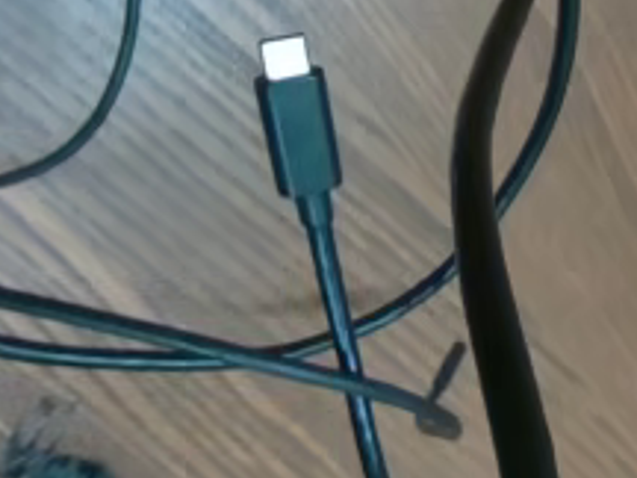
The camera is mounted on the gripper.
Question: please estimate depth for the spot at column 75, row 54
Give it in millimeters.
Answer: 381 mm

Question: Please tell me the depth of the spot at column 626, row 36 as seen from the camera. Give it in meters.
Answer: 0.479 m

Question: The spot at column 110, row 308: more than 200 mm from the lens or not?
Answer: Yes

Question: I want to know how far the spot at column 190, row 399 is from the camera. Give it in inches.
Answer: 17.2 in

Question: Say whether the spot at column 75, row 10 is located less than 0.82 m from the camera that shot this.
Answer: Yes

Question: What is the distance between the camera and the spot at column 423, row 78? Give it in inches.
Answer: 17.3 in

